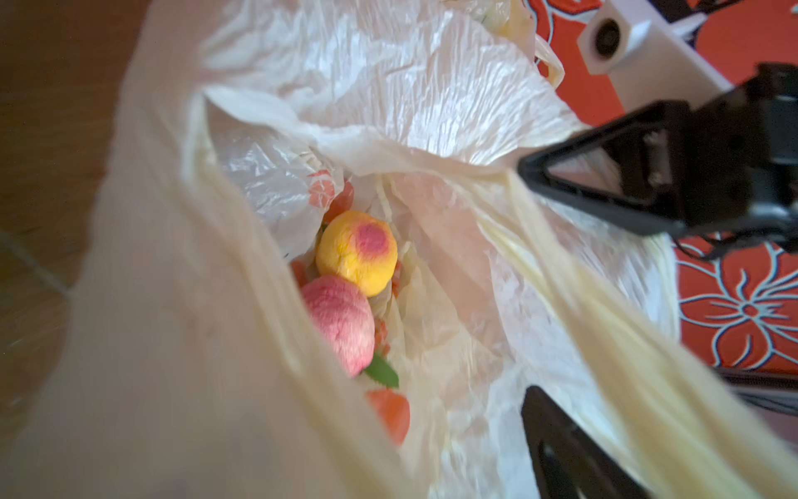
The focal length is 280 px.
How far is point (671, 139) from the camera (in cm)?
13.8
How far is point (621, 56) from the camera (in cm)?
16.2
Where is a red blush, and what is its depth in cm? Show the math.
Pixel: (372, 239)
Edges: (369, 223), (373, 257)
Span in pixels = √((373 - 369)² + (257 - 223)²) = 34 px
Physical span ≈ 2.5 cm
Distance = focal length · physical span / span in pixels = 280 · 2.5 / 34 = 20.6 cm
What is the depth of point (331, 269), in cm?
21.1
